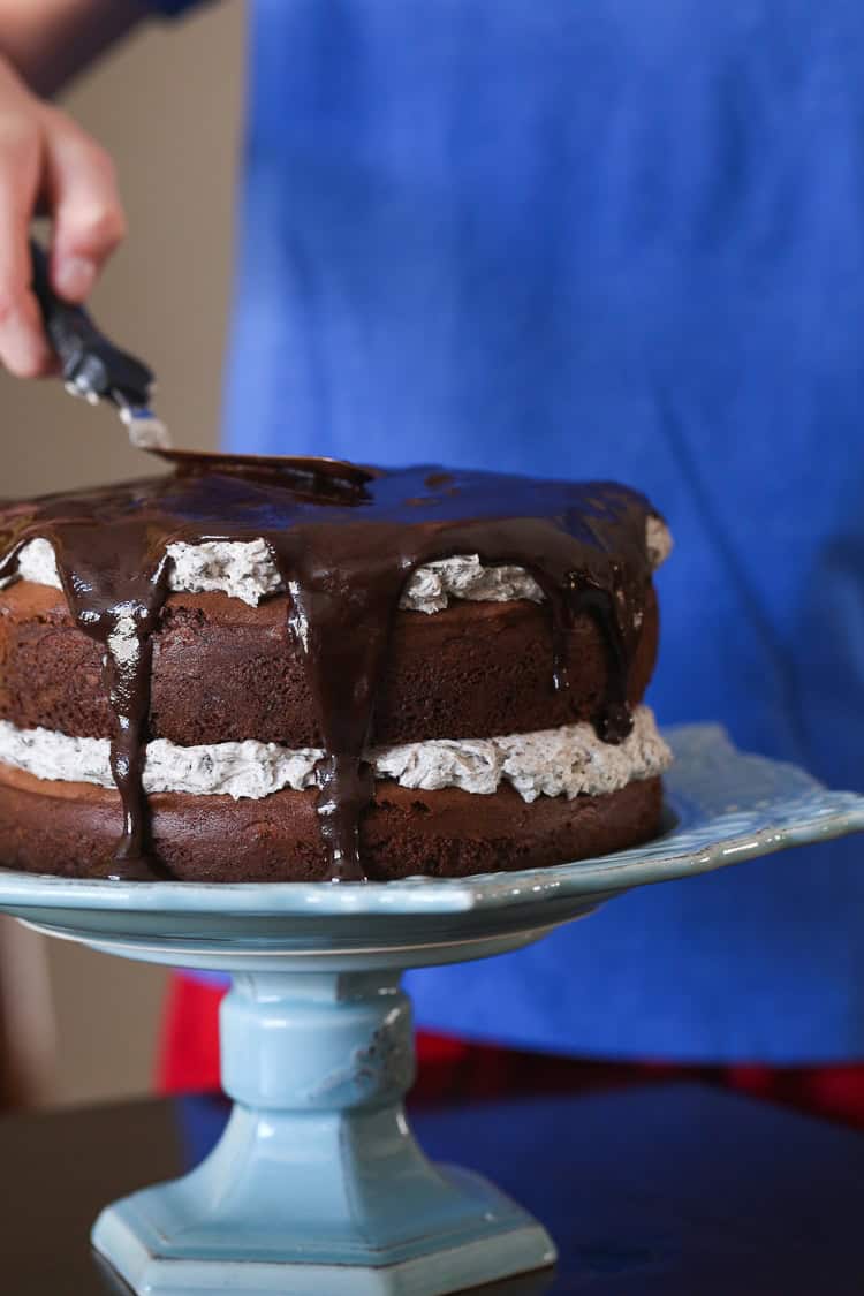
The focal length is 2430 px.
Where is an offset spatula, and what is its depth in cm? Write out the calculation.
Location: (97, 362)
Edge pixels: (30, 242), (163, 447)
Span in the image = √((163 - 30)² + (447 - 242)²) = 244 px
True span ≈ 8.8 cm
Depth = focal length × true span / span in the image = 2430 × 8.8 / 244 = 87.6 cm
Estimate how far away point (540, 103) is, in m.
1.053
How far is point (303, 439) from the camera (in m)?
1.086
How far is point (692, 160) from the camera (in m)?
1.034
